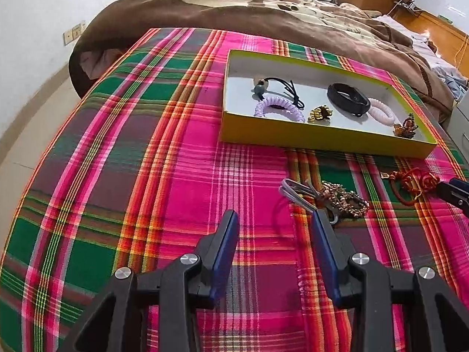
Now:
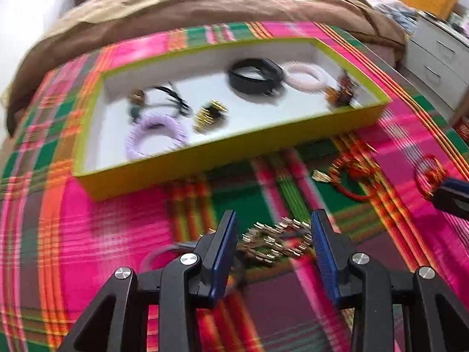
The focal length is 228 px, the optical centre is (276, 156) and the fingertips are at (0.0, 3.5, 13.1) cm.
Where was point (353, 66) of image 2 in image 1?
[414, 112]
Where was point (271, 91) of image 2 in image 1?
[358, 113]
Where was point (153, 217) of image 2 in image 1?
[273, 166]
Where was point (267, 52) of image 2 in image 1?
[356, 84]
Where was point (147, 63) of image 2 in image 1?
[265, 57]
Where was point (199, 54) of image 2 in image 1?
[306, 67]
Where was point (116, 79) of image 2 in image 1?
[237, 59]
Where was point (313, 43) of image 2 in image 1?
[387, 88]
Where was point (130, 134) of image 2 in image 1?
[259, 104]
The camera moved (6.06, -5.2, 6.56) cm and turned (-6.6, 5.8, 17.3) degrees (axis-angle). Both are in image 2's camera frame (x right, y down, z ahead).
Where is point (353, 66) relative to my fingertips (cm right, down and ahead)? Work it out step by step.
In image 1: (414, 112)
Lens distortion: too large to triangulate
Depth by eye: about 23.8 cm
Right of the camera: about 8.9 cm
Down from the camera: about -10.4 cm
From the fingertips = (right, down, depth) - fingertips = (8.9, -10.4, 23.8) - (0.0, 3.5, 13.1) = (8.9, -13.9, 10.7) cm
Between the fingers? no
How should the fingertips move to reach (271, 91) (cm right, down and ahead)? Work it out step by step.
In image 1: (358, 113)
Lens distortion: too large to triangulate
Depth by eye: about 22.3 cm
Right of the camera = (x - centre x) * depth / focal length = (271 - 276) * 22.3 / 228 = -0.5 cm
Down from the camera = (y - centre y) * depth / focal length = (91 - 156) * 22.3 / 228 = -6.4 cm
From the fingertips = (right, down, depth) - fingertips = (-0.5, -6.4, 22.3) - (0.0, 3.5, 13.1) = (-0.5, -9.9, 9.2) cm
Between the fingers? no
